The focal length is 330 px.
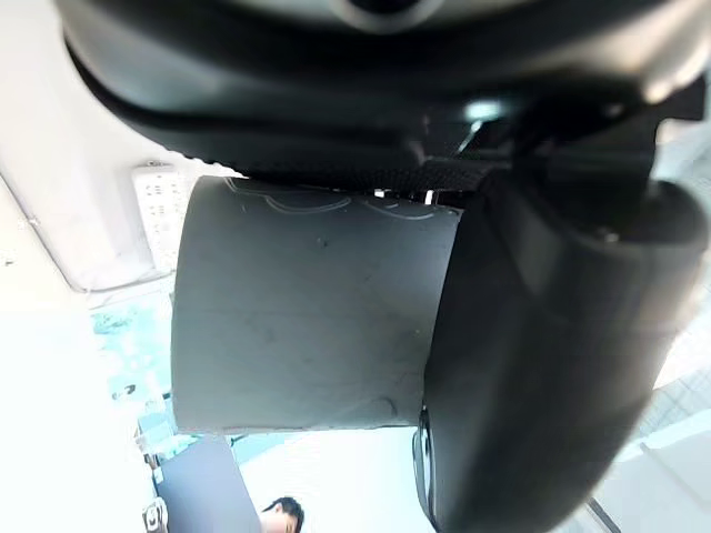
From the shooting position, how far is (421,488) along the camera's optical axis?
7.2 cm

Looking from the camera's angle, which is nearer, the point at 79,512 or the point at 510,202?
the point at 510,202

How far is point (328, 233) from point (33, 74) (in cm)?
55.6

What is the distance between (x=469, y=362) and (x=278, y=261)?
0.137 feet

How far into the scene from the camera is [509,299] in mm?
48

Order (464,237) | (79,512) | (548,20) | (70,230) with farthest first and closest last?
(70,230)
(79,512)
(464,237)
(548,20)

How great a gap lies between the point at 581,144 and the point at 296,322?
0.057 metres

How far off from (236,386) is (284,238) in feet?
0.106

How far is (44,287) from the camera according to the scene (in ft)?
1.823

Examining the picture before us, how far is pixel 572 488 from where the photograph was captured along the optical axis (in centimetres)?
5.2

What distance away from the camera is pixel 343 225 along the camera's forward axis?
0.073 meters

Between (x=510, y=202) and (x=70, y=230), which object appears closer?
(x=510, y=202)

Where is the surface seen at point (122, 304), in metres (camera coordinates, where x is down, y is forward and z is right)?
(0.044, 0.692, -0.524)

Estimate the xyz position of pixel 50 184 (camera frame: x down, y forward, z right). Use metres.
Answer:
(-0.144, 0.471, -0.467)

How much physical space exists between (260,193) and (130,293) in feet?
2.556

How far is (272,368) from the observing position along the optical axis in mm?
69

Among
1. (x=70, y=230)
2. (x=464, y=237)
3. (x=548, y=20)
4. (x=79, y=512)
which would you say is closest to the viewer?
(x=548, y=20)

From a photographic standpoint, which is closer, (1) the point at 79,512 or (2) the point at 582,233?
(2) the point at 582,233

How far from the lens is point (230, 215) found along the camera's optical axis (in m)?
0.067

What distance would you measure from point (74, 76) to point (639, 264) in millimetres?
602

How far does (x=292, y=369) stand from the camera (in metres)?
0.070

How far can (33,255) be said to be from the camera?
523mm

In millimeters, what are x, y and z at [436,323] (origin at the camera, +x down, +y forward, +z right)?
(8, 69, 13)
